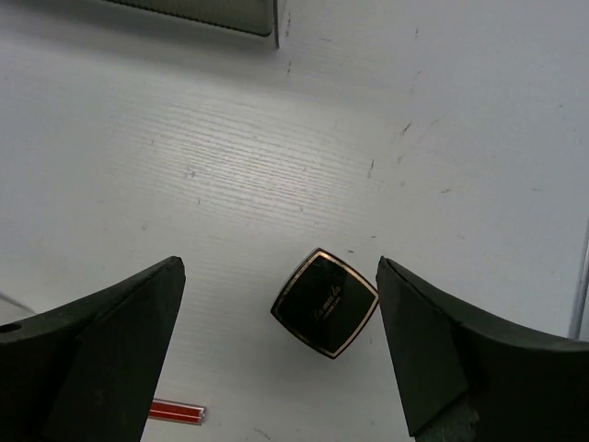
<question>Measure the width of the black square compact from the image. (Unit: mm)</question>
<answer>~68 millimeters</answer>
